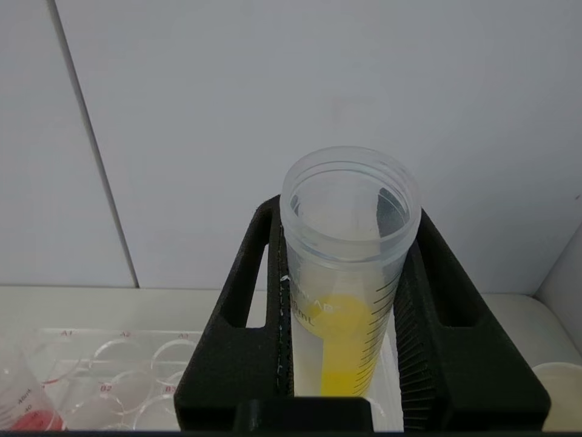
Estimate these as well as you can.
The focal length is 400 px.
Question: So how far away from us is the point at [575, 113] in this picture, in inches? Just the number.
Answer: 10.9

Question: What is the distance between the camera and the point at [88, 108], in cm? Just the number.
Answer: 27.0

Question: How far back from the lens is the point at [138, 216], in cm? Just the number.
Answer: 32.9

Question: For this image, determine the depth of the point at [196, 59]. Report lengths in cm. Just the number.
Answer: 25.2

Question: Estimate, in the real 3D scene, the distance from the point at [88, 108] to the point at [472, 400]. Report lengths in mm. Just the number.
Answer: 285

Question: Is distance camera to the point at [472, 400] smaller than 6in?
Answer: yes

